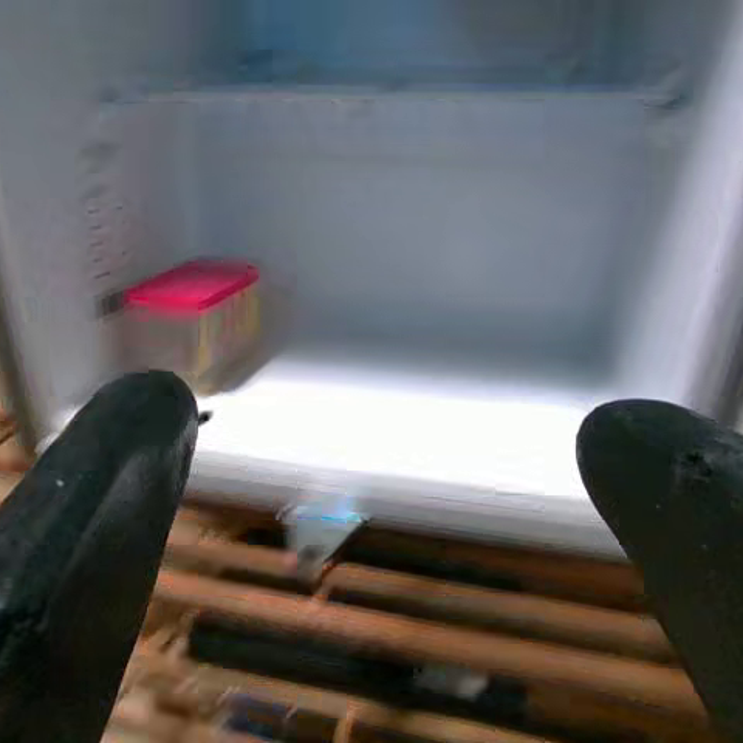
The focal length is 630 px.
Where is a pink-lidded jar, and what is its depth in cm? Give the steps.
Position in the image: (194, 316)
Edges: (124, 326), (259, 326)
Size in pixels = 259 - 124 = 135 px
Physical size ≈ 9.1 cm
Depth = focal length · physical size / size in pixels = 630 · 9.1 / 135 = 42.5 cm
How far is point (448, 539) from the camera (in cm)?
35.1
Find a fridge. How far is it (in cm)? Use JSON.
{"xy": [349, 130], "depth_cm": 43.9}
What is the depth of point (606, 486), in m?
0.095
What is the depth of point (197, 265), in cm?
45.2
